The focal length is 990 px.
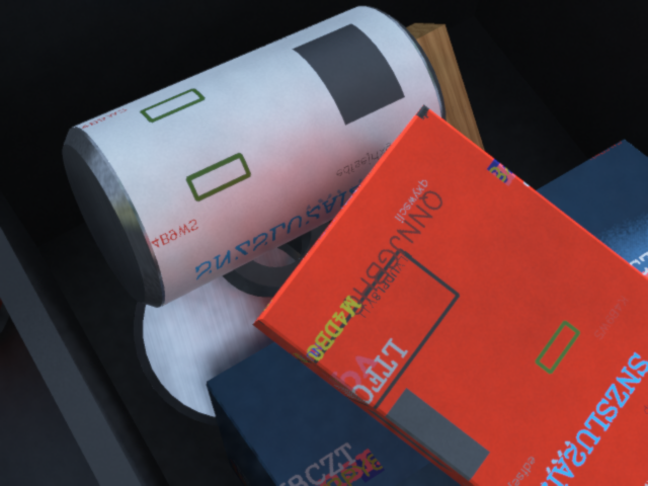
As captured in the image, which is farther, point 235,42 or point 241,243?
point 235,42

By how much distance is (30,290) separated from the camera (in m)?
0.282

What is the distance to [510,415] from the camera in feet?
0.876

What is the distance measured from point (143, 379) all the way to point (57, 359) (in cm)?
22.3

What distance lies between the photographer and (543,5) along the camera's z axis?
509 mm

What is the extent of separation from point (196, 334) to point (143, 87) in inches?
4.62

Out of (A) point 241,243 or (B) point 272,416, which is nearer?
(A) point 241,243

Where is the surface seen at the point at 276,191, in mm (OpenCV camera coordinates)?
(-15, -17, 319)

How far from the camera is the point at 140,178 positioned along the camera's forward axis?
301 mm

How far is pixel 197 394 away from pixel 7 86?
147 millimetres

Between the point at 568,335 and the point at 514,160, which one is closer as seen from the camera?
the point at 568,335

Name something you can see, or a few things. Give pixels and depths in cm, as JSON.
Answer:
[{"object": "can", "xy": [245, 151], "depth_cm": 31.3}]

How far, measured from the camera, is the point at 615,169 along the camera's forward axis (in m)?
0.432

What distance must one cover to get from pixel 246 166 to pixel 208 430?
0.689ft

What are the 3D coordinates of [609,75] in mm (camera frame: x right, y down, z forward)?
(141, -83, 488)

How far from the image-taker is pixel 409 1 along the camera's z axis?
1.711 feet

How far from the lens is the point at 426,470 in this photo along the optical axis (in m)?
0.350

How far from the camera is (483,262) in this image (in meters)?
0.271
